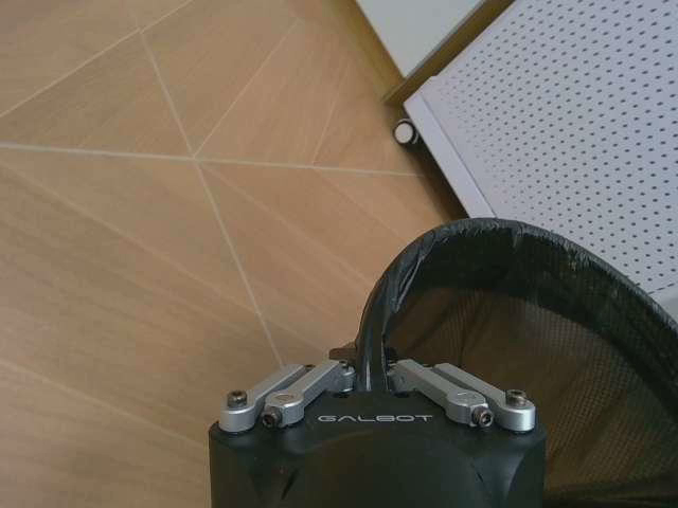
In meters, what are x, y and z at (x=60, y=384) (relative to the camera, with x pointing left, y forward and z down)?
(0.237, 0.350, 0.105)

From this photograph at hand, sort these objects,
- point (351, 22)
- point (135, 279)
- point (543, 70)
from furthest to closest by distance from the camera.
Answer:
point (351, 22) > point (543, 70) > point (135, 279)

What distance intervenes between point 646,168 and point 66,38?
938 millimetres

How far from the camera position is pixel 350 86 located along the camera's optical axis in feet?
3.146

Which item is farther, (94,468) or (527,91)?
(527,91)

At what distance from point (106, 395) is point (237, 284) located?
187 millimetres

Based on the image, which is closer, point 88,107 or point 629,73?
point 88,107

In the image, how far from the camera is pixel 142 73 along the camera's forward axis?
567mm

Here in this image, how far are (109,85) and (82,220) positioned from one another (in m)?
0.209

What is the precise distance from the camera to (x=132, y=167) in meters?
0.490

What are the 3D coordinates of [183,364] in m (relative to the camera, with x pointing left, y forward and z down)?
(0.159, 0.422, 0.106)

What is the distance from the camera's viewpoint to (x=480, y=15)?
0.906 metres

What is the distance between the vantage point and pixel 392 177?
0.919 m

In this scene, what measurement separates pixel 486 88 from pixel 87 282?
2.813 feet

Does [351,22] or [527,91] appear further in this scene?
[351,22]

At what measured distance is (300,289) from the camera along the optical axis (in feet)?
1.890

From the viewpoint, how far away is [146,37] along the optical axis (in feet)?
1.983

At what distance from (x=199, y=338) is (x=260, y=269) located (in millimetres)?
132

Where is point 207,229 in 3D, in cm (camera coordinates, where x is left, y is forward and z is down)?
(16.5, 51.5, -3.9)

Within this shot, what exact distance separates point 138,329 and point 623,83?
2.954ft

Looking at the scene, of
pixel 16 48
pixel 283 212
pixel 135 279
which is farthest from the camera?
pixel 283 212

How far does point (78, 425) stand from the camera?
1.127 ft

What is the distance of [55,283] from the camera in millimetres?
381
